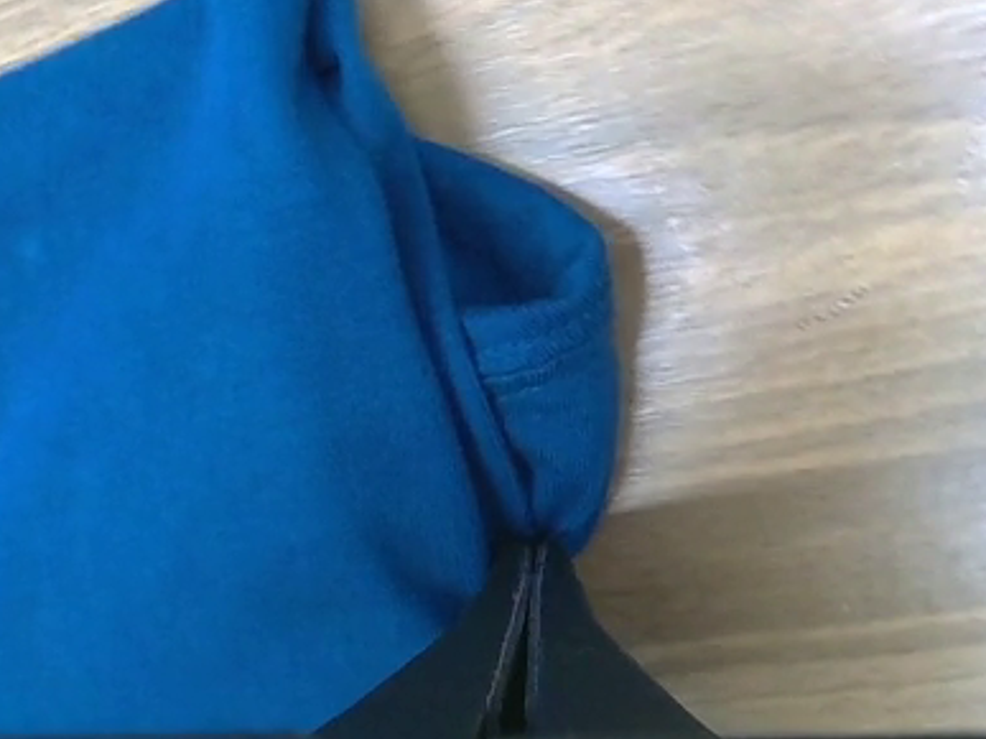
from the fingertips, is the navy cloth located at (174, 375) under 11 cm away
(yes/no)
Yes.
